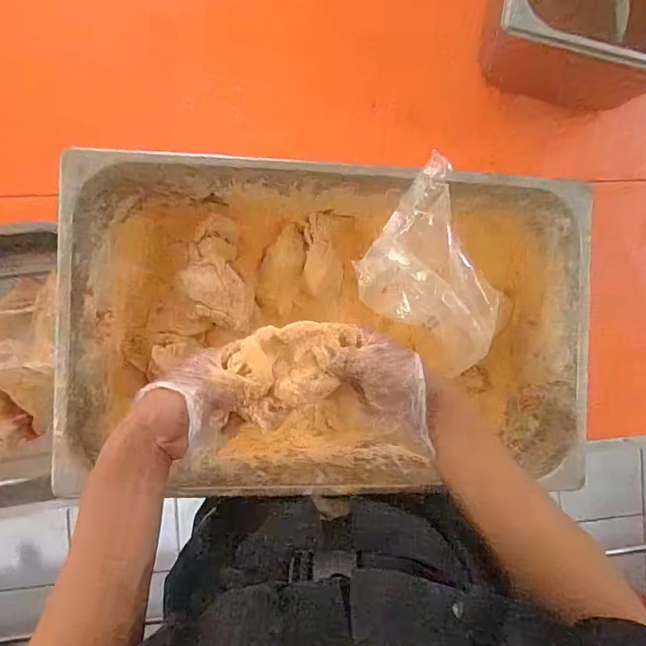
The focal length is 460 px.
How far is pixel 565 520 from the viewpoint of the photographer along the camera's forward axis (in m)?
0.384

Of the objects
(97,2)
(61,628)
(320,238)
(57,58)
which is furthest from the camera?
(97,2)

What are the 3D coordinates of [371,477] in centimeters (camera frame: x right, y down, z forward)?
(4.9, 15.6, 46.7)

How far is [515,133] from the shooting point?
2.403 feet

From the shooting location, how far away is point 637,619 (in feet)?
1.088

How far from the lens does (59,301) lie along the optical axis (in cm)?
42.3

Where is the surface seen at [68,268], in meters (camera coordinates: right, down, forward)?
(-0.235, -0.051, 0.426)

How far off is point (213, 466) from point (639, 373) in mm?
691

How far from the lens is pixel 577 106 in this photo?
2.172 ft

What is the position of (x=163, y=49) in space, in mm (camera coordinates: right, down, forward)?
(-260, -447, 755)

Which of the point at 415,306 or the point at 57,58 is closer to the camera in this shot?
the point at 415,306

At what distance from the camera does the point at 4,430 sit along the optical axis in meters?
0.542

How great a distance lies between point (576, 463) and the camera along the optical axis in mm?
479

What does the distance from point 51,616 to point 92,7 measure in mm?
802

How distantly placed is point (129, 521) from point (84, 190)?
293 mm

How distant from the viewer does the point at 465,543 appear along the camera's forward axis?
38.3 centimetres

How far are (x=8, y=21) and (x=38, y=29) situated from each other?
3.6cm

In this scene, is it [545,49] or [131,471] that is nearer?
[131,471]

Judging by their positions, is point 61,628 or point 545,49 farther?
point 545,49

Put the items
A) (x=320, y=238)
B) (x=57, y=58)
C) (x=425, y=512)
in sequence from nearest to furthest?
(x=425, y=512) → (x=320, y=238) → (x=57, y=58)

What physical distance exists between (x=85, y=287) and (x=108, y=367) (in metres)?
0.099

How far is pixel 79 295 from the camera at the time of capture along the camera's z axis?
439 millimetres

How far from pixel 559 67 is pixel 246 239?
50.5 centimetres
